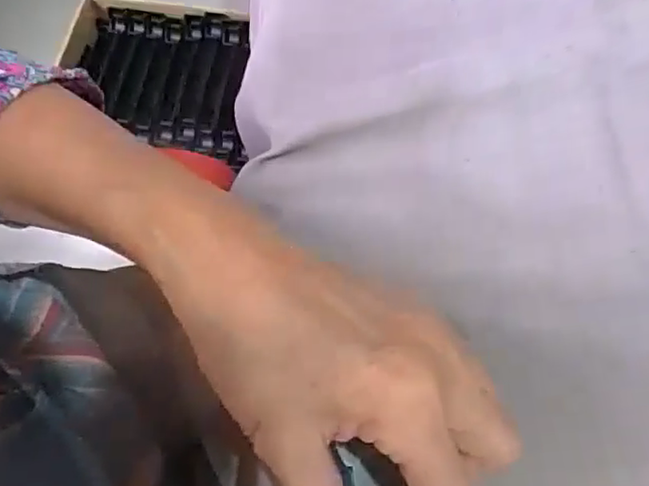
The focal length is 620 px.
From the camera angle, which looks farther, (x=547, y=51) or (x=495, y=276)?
(x=547, y=51)

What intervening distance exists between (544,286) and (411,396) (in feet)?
0.393

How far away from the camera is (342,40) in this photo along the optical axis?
0.334 meters

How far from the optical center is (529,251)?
0.955ft

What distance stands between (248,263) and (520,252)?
0.143 metres

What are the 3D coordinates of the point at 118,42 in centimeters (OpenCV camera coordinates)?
(-26.7, -26.1, 78.0)

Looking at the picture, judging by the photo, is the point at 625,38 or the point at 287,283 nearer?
the point at 287,283

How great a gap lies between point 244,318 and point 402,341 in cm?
5.1

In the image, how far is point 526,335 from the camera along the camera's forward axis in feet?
0.901

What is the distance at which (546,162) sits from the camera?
0.304 meters

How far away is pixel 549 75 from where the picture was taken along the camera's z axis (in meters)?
0.317

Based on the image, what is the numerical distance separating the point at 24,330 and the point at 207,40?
0.549 m

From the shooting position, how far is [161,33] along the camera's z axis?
0.768 metres

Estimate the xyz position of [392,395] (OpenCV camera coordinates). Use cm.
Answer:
(2.1, 4.6, 19.4)

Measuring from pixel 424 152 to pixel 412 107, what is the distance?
2.5cm

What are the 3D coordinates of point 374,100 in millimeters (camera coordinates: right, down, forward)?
(25, -73, 308)

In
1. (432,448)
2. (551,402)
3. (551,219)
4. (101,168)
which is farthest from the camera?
(551,219)

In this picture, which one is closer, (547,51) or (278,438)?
(278,438)

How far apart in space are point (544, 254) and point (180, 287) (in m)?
0.173

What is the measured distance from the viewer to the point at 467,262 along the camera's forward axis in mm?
284

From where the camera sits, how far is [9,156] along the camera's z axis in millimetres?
242

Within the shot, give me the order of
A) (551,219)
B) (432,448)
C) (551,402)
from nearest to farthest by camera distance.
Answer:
(432,448) → (551,402) → (551,219)

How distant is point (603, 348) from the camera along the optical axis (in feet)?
0.903
